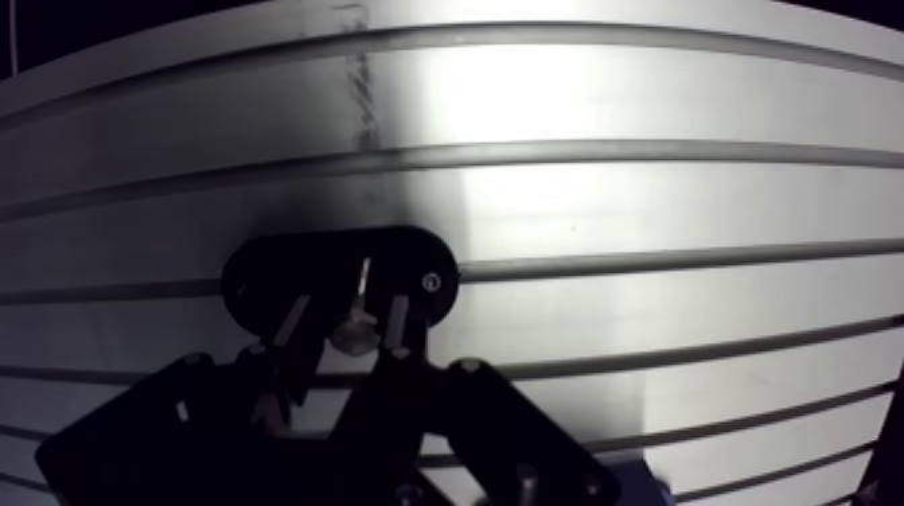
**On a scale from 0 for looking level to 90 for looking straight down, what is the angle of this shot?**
approximately 74 degrees

